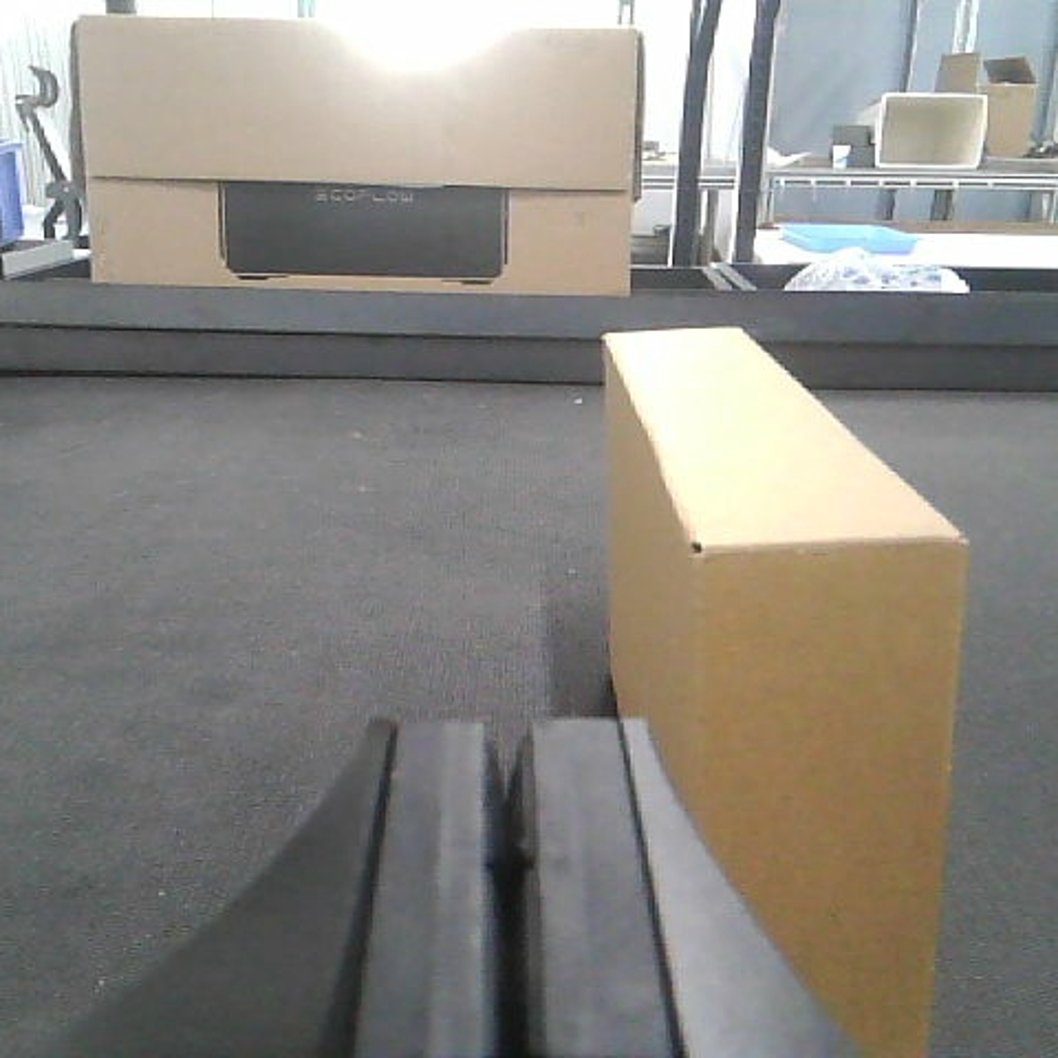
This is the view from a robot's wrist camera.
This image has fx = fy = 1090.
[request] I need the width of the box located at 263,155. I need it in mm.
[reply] 195
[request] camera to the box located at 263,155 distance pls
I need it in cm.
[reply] 91.6
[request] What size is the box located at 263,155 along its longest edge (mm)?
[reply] 464
